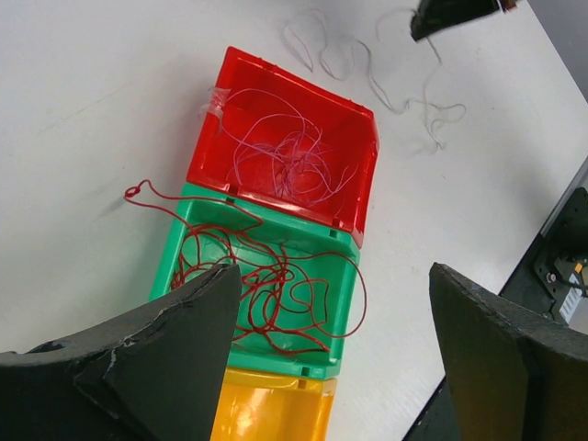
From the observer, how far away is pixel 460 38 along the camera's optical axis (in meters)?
0.546

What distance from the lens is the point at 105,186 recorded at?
350mm

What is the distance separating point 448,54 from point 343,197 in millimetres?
295

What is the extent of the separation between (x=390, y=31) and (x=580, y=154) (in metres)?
0.397

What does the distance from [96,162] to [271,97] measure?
0.511ft

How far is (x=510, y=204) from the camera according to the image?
0.534m

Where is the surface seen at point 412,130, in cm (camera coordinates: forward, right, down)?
(48.6, 14.8, -11.3)

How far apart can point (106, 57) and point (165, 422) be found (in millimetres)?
360

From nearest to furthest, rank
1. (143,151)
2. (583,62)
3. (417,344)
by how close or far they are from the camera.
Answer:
(143,151), (417,344), (583,62)

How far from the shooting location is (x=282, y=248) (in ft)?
1.273

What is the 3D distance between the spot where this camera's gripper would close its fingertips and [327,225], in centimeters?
18.4

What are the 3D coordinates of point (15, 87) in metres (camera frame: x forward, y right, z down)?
(0.338, -0.218, -0.105)

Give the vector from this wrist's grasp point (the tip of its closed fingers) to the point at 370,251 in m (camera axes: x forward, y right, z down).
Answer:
(0.288, 0.070, 0.014)

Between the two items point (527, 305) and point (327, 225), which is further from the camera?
point (527, 305)

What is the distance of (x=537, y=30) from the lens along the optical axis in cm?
61.8

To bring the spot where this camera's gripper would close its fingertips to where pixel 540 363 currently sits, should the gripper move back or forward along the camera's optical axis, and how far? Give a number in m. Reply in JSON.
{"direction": "back", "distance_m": 0.083}

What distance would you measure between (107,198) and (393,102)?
0.332 meters

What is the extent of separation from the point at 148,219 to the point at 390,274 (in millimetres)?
256

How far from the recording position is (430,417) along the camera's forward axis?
17.02 inches

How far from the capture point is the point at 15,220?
324mm

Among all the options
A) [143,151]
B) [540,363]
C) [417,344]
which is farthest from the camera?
[417,344]

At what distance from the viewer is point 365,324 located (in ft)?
1.378

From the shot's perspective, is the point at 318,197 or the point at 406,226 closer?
the point at 318,197

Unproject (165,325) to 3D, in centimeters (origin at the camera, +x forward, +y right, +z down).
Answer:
(9.1, -2.8, 2.3)

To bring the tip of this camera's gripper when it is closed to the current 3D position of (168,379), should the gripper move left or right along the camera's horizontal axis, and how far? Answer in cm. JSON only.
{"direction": "left", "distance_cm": 4.3}

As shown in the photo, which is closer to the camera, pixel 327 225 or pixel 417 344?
pixel 327 225

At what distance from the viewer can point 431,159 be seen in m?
0.491
